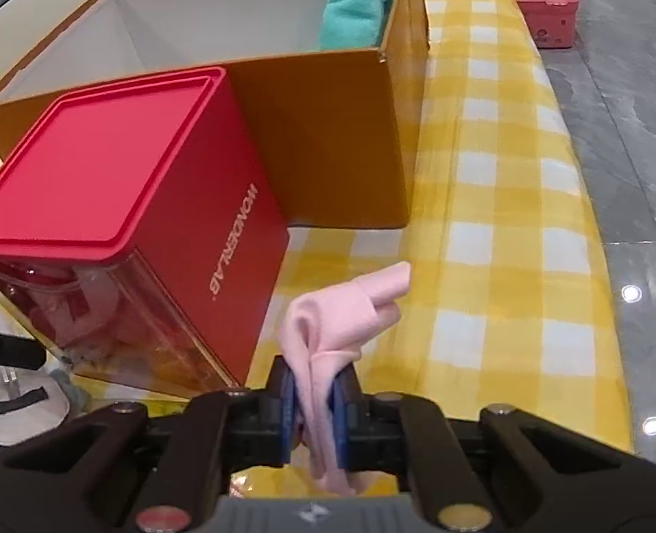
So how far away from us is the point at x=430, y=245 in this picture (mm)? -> 287 millimetres.
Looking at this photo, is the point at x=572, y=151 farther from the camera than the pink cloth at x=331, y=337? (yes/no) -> Yes.
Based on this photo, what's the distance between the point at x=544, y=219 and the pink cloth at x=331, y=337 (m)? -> 0.200 metres.
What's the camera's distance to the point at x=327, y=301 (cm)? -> 14.0 centimetres.
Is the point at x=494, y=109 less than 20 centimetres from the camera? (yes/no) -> No.
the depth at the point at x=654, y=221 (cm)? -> 73.9 centimetres.
